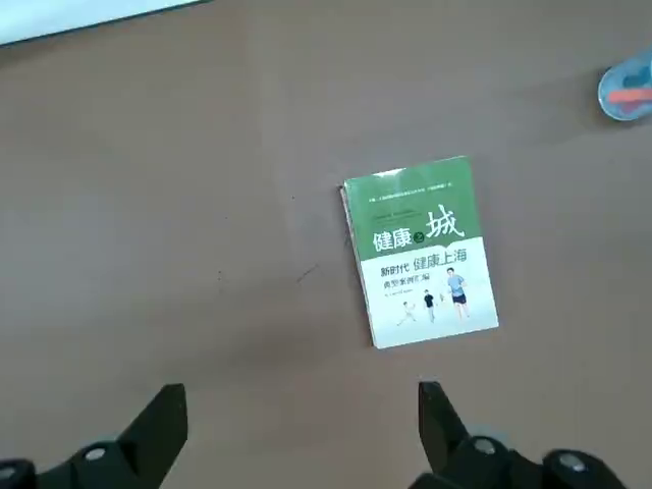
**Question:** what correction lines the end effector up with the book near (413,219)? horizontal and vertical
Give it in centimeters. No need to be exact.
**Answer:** 12 centimetres to the right and 5 centimetres up

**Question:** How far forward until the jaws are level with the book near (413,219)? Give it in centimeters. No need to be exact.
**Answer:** 39 centimetres

